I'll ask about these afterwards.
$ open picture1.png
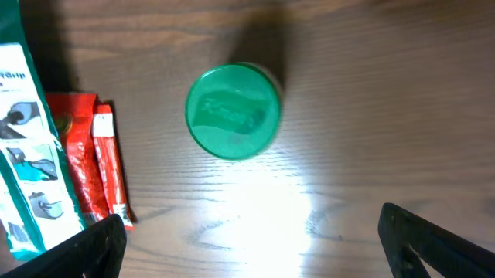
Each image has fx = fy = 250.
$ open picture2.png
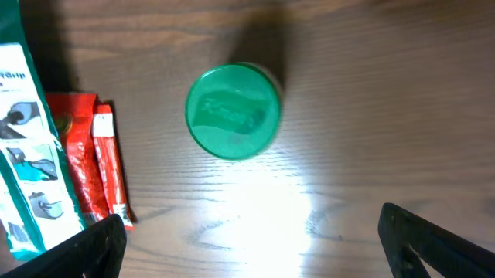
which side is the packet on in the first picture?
Left.
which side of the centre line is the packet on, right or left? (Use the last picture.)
Left.
